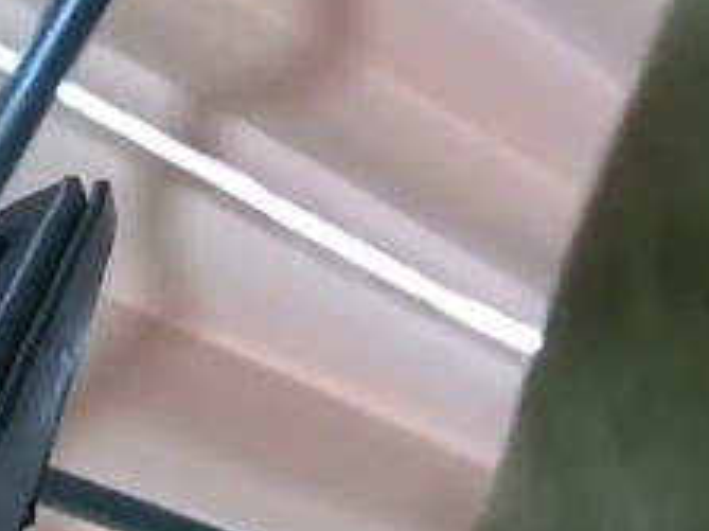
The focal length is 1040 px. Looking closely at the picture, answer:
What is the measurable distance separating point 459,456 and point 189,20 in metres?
0.440

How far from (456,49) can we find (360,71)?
6.9 centimetres

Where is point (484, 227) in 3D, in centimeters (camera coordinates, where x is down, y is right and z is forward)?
(-3.0, 9.7, 76.9)

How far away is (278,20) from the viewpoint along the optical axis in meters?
0.710

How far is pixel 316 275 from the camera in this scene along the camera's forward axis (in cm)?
71.9

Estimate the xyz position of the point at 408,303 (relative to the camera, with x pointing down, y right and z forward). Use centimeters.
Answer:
(2.6, 4.0, 75.2)

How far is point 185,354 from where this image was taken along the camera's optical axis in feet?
2.525

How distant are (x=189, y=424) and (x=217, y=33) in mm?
278

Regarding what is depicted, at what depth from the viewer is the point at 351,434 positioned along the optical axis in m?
0.842

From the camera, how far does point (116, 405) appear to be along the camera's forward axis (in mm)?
728

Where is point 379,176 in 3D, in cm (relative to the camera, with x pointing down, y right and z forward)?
(-6.3, 1.9, 71.8)

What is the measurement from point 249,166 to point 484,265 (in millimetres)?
195

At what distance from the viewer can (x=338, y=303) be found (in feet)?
2.437

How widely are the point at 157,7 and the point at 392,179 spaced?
7.65 inches

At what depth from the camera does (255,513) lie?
78.0 cm

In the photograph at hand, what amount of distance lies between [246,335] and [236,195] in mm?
138

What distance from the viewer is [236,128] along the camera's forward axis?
2.140ft

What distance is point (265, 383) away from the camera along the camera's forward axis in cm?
80.5
